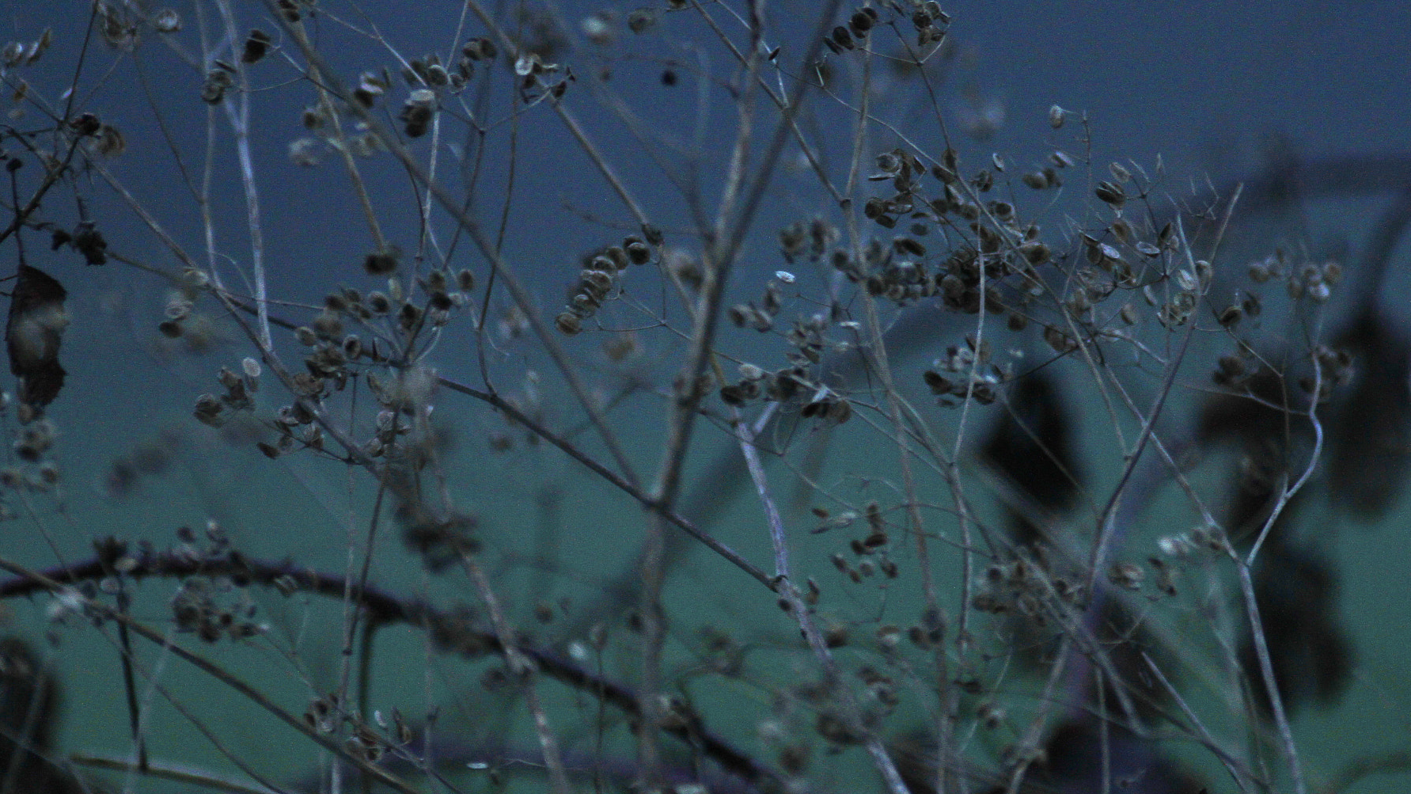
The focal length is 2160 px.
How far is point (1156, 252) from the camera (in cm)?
54.2
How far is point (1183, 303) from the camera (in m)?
0.538
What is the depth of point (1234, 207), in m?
0.585
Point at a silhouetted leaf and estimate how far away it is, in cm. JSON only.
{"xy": [36, 333], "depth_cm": 56.6}
